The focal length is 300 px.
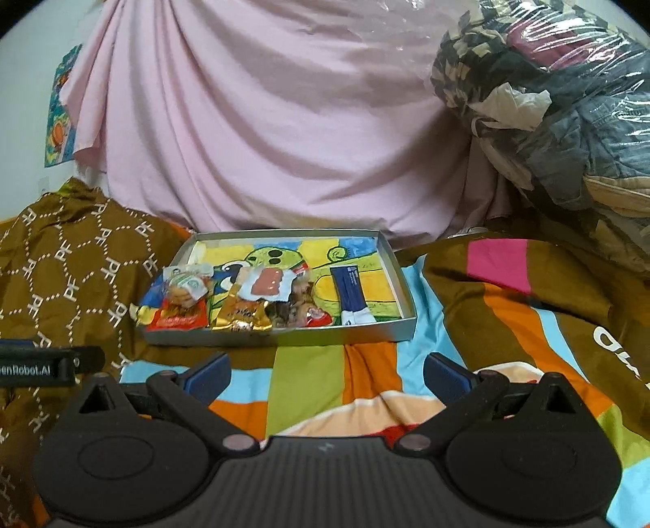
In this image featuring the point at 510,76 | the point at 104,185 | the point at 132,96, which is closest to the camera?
the point at 510,76

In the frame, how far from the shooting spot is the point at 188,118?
1.576ft

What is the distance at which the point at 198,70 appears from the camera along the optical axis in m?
0.466

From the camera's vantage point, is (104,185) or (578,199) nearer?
(578,199)

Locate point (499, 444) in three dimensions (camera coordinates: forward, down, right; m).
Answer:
(0.049, 0.034, 0.036)

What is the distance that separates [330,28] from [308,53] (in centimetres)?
8.6

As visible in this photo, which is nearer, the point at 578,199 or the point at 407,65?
the point at 578,199

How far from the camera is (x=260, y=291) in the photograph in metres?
0.367

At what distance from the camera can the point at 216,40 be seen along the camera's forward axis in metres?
0.431

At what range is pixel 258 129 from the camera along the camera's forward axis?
49.5cm

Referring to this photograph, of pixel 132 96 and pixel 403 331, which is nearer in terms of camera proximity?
pixel 403 331

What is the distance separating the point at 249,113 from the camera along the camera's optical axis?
48.6 cm

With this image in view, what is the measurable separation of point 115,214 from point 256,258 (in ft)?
0.852

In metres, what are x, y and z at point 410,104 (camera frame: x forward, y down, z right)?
(0.501, -0.349, 0.164)

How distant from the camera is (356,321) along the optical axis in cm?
35.3

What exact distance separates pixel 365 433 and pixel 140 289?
33.9 centimetres

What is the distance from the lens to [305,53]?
1.485 feet

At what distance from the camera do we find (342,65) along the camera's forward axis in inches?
18.28

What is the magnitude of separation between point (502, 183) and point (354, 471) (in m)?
0.604

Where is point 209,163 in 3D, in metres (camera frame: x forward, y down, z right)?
(0.501, -0.221, -0.221)

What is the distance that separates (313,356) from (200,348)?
0.140 m

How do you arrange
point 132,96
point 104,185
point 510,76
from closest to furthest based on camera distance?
point 510,76
point 132,96
point 104,185

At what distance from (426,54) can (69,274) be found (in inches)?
28.62
